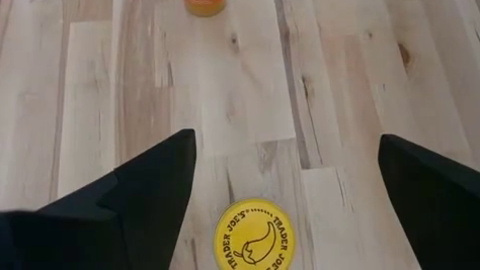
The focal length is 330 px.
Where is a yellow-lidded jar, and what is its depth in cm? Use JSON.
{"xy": [254, 235], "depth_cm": 19.2}
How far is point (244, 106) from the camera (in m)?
0.332
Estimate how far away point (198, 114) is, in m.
0.326
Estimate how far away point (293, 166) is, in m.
0.316
